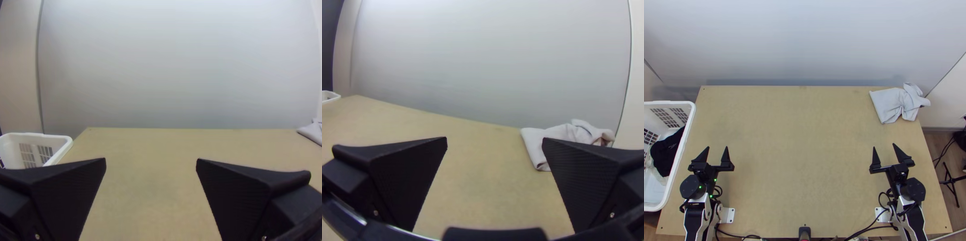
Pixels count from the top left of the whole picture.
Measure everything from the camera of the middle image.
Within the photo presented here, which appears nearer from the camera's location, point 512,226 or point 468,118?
point 512,226

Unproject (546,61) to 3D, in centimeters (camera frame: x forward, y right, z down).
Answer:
(57.0, 26.8, -24.4)

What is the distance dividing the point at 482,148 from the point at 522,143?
0.412ft

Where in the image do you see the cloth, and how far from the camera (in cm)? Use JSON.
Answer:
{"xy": [567, 132], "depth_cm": 39.8}

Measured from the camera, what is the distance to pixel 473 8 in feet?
1.84

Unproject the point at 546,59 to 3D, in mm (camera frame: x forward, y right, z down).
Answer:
(568, 268, -253)

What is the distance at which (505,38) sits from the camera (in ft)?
1.90

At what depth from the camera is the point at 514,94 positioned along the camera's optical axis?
644 millimetres

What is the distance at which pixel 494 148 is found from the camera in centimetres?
40.7

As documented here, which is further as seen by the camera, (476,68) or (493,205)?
(476,68)

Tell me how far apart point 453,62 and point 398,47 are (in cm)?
37.6

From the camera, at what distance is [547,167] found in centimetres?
32.2

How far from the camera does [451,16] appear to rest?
59.0cm

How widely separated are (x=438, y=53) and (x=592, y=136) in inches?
27.79

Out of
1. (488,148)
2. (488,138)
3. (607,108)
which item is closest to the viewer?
(488,148)

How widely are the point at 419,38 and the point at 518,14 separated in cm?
50.2

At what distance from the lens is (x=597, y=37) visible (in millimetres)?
472

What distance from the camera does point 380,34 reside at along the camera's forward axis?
703mm
